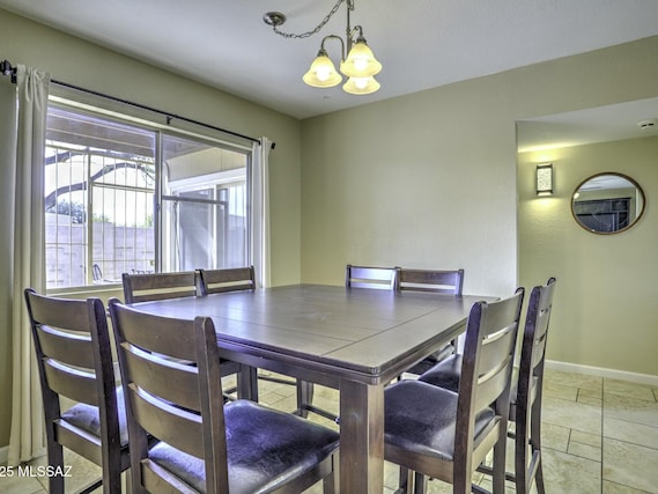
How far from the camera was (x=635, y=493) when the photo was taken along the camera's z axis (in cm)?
167

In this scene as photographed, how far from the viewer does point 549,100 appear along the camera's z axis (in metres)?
2.67

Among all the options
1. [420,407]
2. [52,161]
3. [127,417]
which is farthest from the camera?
[52,161]

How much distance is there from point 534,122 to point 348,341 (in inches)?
104

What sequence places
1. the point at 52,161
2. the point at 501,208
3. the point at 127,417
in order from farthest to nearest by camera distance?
the point at 501,208 > the point at 52,161 > the point at 127,417

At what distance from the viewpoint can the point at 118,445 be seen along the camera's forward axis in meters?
1.12

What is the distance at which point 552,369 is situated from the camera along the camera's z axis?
3397 millimetres

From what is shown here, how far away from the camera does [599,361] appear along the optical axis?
10.5 feet

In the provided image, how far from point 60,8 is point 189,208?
1.49 meters

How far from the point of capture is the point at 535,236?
11.4 feet

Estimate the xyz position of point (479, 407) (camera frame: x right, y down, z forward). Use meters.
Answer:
(0.42, 0.45, 1.02)

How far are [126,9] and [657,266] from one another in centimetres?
422

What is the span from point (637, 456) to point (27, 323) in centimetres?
345

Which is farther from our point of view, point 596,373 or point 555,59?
point 596,373

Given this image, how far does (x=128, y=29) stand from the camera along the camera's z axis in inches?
92.1

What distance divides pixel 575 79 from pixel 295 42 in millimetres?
1998

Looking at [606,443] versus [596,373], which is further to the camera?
[596,373]

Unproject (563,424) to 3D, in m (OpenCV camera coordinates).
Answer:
(1.53, 1.15, 2.35)

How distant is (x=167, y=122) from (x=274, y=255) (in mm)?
1574

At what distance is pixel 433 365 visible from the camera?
78.4 inches

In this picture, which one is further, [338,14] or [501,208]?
[501,208]

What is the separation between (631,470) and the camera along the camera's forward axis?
1.85m

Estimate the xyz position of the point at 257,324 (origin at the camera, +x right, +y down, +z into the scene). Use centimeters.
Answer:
(-25, 27, 130)
